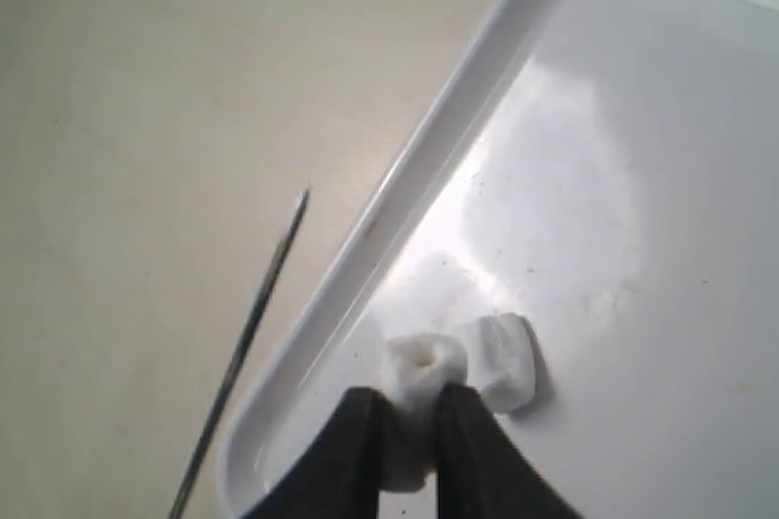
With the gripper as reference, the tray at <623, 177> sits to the right.
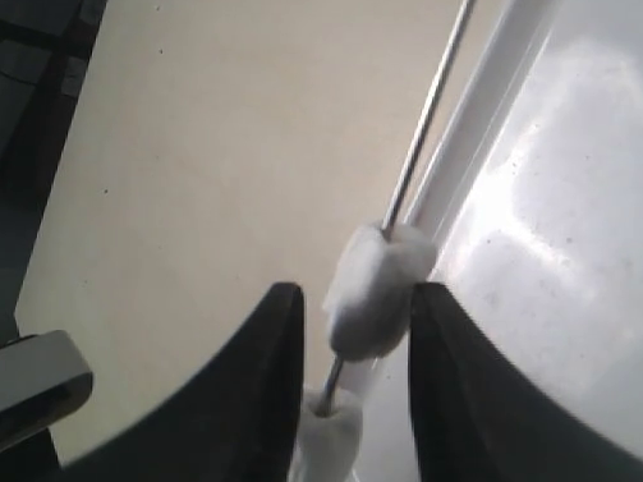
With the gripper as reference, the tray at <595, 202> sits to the right.
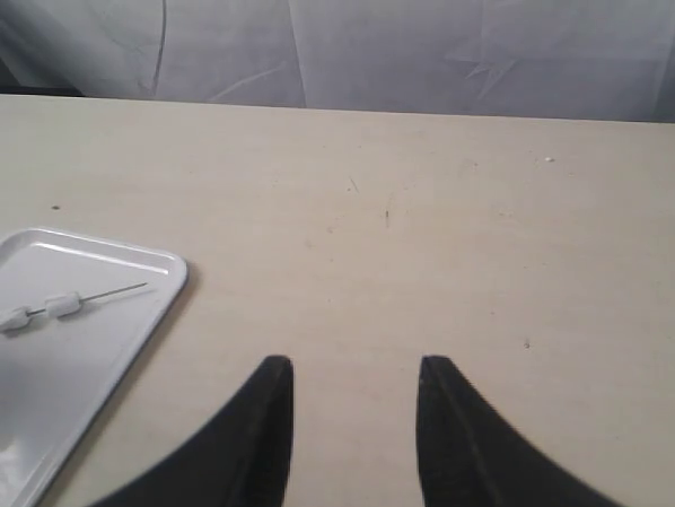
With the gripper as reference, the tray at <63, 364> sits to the left.
